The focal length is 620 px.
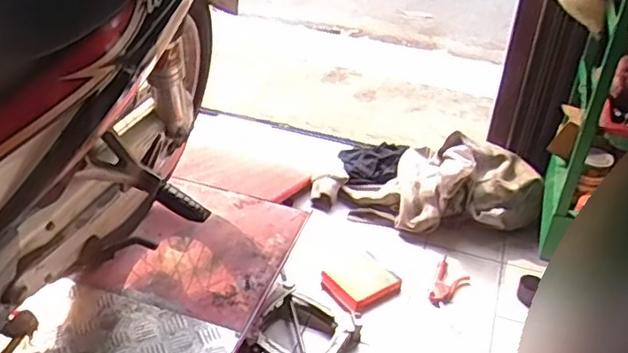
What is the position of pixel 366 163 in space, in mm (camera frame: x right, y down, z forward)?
(149, -36, 1765)

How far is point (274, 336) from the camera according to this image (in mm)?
1258

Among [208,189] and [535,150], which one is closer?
[208,189]

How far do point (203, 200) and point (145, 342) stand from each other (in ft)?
1.30

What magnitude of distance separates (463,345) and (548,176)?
47.6cm

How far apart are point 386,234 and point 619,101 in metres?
0.62

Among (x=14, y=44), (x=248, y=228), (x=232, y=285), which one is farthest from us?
(x=248, y=228)

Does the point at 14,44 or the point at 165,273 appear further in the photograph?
the point at 165,273

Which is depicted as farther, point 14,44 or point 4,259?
point 4,259

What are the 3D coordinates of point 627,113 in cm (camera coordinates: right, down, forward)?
(61.7, -12.3, 123.0)

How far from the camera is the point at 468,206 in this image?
5.157ft

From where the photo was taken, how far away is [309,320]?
1.32 metres

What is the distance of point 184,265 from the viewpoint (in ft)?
4.06

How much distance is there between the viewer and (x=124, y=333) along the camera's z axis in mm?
1082

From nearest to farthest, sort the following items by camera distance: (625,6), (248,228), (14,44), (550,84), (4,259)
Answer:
(14,44) → (4,259) → (625,6) → (248,228) → (550,84)

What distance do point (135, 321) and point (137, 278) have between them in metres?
0.11

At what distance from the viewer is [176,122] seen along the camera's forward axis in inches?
40.95

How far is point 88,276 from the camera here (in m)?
1.14

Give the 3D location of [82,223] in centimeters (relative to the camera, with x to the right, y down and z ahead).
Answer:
(-32.4, 6.5, 87.5)

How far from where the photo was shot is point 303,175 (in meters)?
1.91

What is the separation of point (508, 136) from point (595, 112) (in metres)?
0.49

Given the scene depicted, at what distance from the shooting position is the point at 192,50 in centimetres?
120.0

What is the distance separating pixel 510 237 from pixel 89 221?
1057 mm
